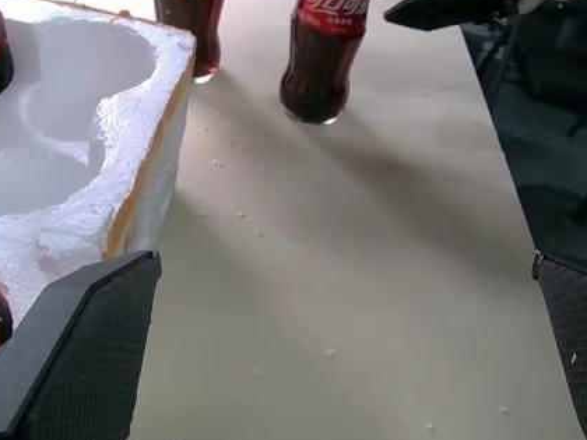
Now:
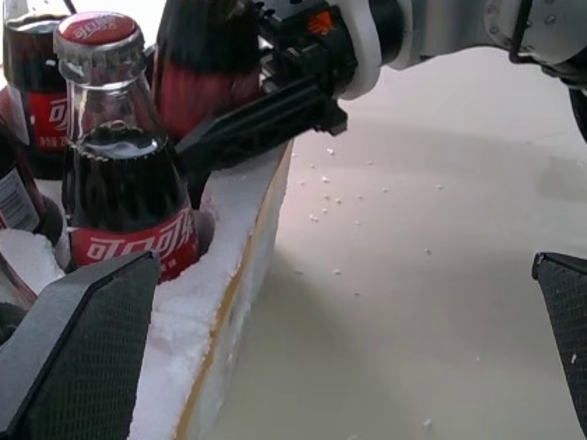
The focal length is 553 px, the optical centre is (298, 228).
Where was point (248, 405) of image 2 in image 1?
[150, 344]
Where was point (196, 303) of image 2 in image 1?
[85, 223]
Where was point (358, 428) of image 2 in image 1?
[263, 360]
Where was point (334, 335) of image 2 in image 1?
[238, 274]
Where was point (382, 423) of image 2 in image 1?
[286, 355]
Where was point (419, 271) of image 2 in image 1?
[323, 213]
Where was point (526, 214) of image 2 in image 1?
[424, 160]
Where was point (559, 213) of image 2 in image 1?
[455, 159]
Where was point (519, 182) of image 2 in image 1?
[417, 131]
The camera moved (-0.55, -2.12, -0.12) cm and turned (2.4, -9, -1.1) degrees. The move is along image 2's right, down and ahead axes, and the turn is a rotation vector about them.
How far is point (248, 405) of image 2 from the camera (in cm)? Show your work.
Same point in image 1: (150, 344)
Lens distortion: small
Corrected for the turn = (150, 344) rotated by (-2.4, 9, 1.1) degrees = (237, 363)
Disparity in y = 363 - 405 = -42 px
Pixels from centre = 363 - 228 = 135 px
Depth = (focal length * move down - pixels from centre * move ahead) / disparity = (553 * (-2.12) - 135 * (-0.12)) / (-42) = (-1172.36 - (-16.2)) / (-42) = -1156.16 / (-42) = 27.5 cm
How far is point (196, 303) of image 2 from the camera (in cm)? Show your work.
Same point in image 1: (85, 223)
Lens distortion: small
Corrected for the turn = (85, 223) rotated by (-2.4, 9, 1.1) degrees = (180, 243)
Disparity in y = 243 - 303 = -60 px
Pixels from centre = 243 - 228 = 15 px
Depth = (focal length * move down - pixels from centre * move ahead) / disparity = (553 * (-2.12) - 15 * (-0.12)) / (-60) = (-1172.36 - (-1.8)) / (-60) = -1170.56 / (-60) = 19.5 cm
